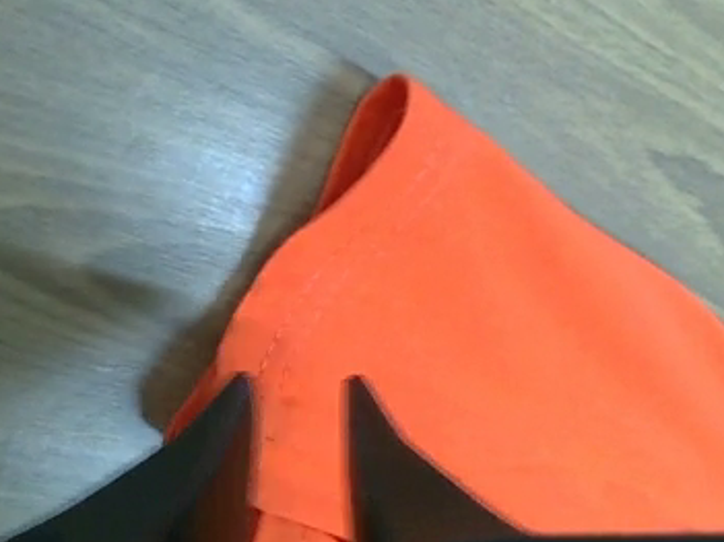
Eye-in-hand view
Prompt: Find the cloth. Give the pixel, then the depth in centimetres. Answer 'skip' if you can't see it.
Response: x=531, y=343, 21.5 centimetres

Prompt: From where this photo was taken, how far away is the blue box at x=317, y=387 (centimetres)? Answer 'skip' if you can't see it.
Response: skip

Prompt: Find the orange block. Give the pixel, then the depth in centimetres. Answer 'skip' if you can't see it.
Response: skip

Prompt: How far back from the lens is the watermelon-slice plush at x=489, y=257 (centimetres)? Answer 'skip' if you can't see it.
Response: skip

